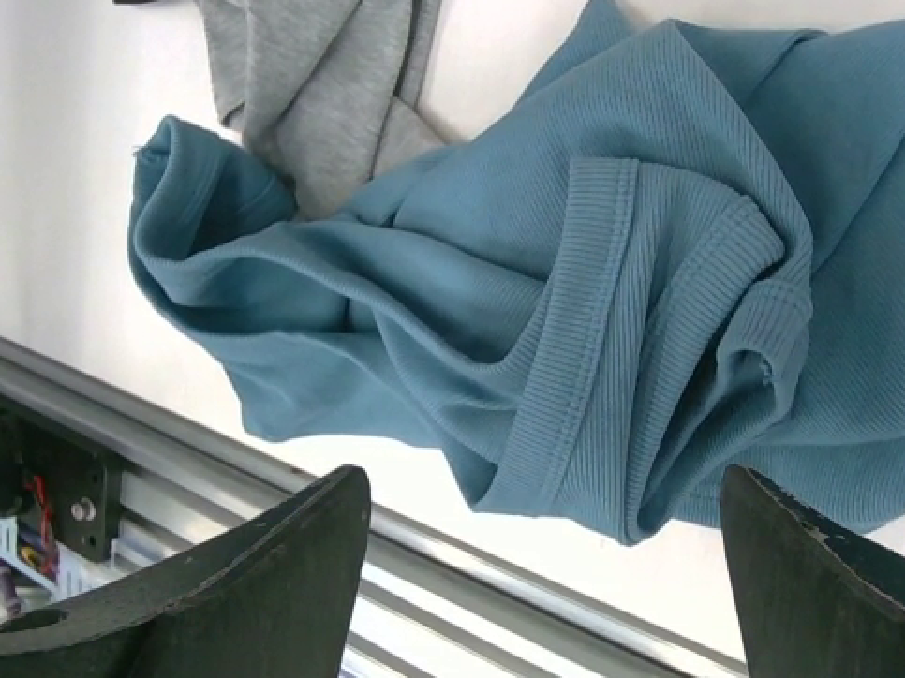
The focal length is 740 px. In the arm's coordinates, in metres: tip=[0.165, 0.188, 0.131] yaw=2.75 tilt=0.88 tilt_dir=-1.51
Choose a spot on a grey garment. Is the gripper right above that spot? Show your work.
Grey garment: pixel (319, 10)
Where the gripper would land: (654, 428)
Gap right in the picture ≈ -0.135 m
Gap up in the picture ≈ 0.139 m
Picture right, in the arm's axes = (cos(yaw), sin(yaw)) = (cos(2.75), sin(2.75)) = (-0.924, 0.382)
Picture up, in the arm's axes = (-sin(yaw), cos(yaw)) = (-0.382, -0.924)
Move = gap right × picture right + gap up × picture up = -0.135 × (-0.924, 0.382) + 0.139 × (-0.382, -0.924) = (0.072, -0.180) m
New position = tip + move = (0.165, 0.188) + (0.072, -0.180) = (0.237, 0.008) m
Length of the move = √(0.072² + (-0.180)²) = 0.194 m
Lined up (within 0.02 m)? 0.194 ≥ 0.02, so no
